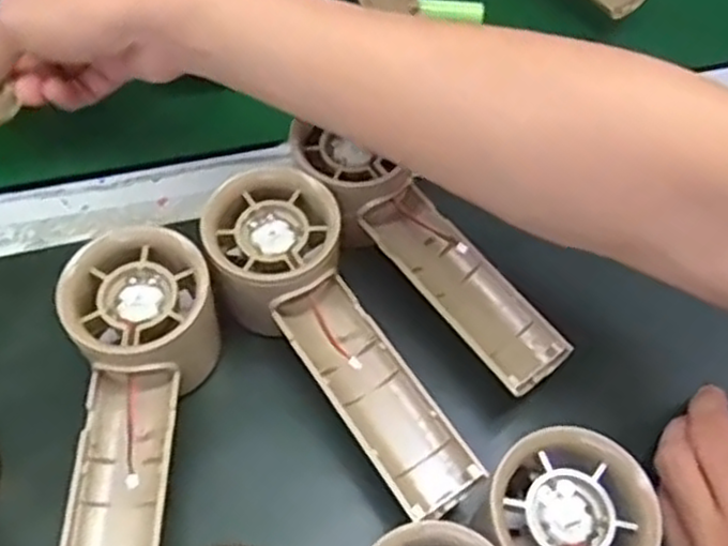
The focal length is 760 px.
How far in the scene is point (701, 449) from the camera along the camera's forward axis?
11.32 inches

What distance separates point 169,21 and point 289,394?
163mm

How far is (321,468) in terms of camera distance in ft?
1.071

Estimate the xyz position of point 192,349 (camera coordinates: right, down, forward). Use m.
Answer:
(-0.073, 0.032, 0.328)

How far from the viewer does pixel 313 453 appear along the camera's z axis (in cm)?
32.8

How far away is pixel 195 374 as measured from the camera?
32.9 cm

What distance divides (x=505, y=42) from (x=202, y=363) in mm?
181

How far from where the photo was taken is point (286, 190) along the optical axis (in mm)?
333

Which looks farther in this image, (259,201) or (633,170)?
(259,201)

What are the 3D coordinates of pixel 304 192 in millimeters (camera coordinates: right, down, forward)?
(-26, -36, 334)

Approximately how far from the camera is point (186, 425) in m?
0.324

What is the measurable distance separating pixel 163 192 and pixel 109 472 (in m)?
0.152

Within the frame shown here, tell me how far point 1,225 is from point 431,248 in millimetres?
211

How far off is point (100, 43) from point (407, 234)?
0.157m

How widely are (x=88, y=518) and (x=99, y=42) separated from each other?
0.190m

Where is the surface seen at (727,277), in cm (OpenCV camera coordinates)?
(11.9, 0.1, 24.9)

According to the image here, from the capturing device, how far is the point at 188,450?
320mm

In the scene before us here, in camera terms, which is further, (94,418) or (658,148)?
(94,418)

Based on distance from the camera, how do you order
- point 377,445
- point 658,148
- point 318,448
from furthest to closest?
point 318,448, point 377,445, point 658,148

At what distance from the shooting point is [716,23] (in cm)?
65.3

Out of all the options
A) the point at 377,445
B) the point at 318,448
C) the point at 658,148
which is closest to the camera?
the point at 658,148

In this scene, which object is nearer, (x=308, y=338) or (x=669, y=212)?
(x=669, y=212)

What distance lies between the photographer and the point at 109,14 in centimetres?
30.6
